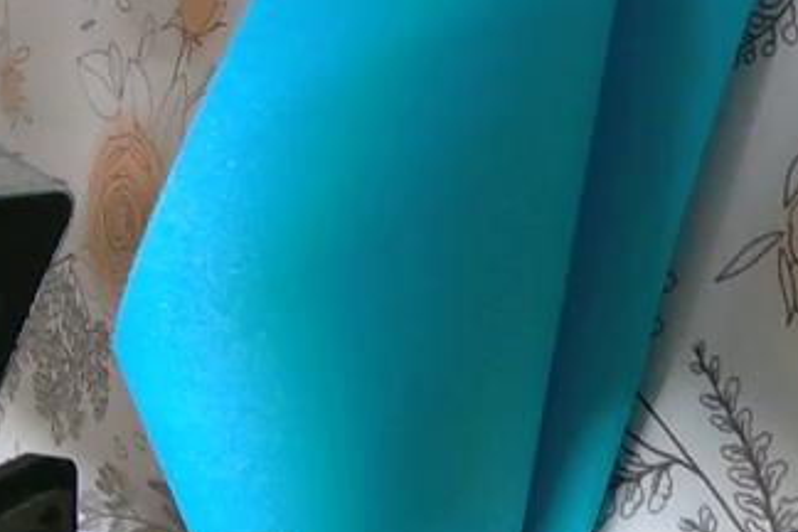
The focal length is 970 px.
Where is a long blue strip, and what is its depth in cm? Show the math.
Location: (338, 323)
Opposite edges: (184, 154), (572, 223)
Size in pixels = √((572 - 184)² + (223 - 154)²) = 394 px
True size ≈ 4.0 cm
Distance = focal length × true size / size in pixels = 970 × 4.0 / 394 = 9.8 cm
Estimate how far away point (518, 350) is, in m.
0.104
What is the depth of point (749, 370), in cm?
10.3
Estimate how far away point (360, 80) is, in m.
0.095
